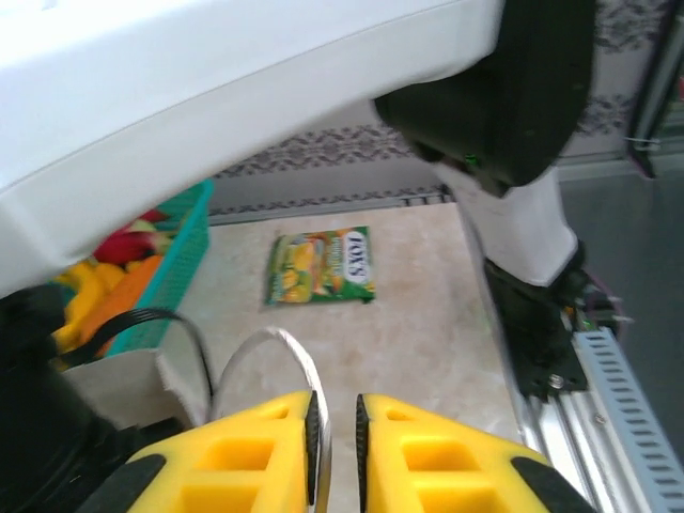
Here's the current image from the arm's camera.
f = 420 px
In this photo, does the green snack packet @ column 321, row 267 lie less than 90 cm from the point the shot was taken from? Yep.
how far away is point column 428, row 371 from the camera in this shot It's 48.2 cm away.
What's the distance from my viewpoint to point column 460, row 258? About 59.1 cm.
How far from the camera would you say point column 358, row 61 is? Point column 358, row 61 sits about 13.4 cm away.
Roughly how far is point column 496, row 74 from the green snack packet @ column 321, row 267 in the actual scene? Best guess: 43.1 cm.
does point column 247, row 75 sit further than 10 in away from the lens Nope.
